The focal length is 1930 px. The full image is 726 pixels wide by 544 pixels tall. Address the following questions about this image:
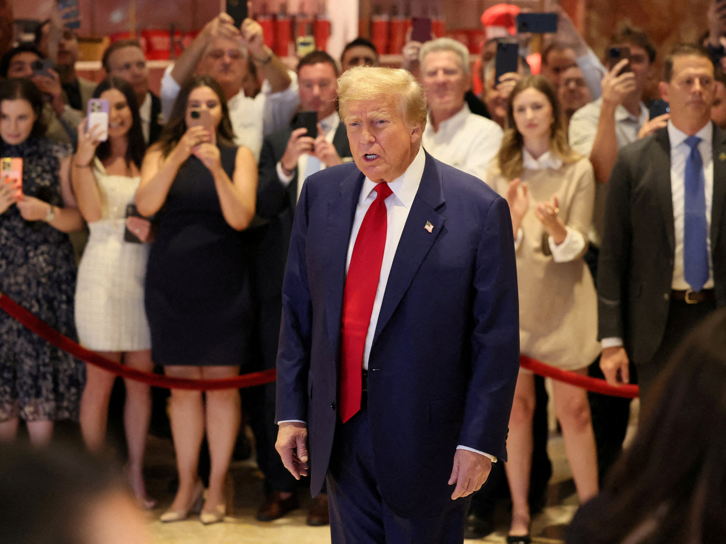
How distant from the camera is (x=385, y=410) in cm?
470

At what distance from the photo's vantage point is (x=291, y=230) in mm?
7651

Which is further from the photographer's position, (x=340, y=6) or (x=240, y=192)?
(x=340, y=6)

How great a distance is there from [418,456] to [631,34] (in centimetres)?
492

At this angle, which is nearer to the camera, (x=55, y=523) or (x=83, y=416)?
(x=55, y=523)

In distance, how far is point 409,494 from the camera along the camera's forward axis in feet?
15.4

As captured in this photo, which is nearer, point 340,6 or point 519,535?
point 519,535

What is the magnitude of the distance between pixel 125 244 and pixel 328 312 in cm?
362

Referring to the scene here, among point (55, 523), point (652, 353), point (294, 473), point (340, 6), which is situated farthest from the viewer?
point (340, 6)

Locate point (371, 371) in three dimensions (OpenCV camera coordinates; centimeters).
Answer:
(2, 24, 469)

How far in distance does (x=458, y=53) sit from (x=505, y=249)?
3858 mm

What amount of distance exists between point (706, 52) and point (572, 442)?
166 centimetres

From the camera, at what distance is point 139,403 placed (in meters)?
8.50

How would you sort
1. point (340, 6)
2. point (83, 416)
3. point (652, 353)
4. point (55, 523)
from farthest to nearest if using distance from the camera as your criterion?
point (340, 6)
point (83, 416)
point (652, 353)
point (55, 523)

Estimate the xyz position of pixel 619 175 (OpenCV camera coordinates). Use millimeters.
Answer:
(945, -356, 7105)

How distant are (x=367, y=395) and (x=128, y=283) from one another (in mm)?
3638

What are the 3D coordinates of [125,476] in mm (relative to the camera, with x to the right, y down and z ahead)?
(-242, 209, 1967)

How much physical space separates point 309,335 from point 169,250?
9.91ft

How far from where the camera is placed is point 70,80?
1008 centimetres

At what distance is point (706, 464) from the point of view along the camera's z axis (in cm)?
224

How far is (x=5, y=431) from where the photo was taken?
317 inches

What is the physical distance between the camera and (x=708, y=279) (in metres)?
6.87

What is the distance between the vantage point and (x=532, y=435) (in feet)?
27.7
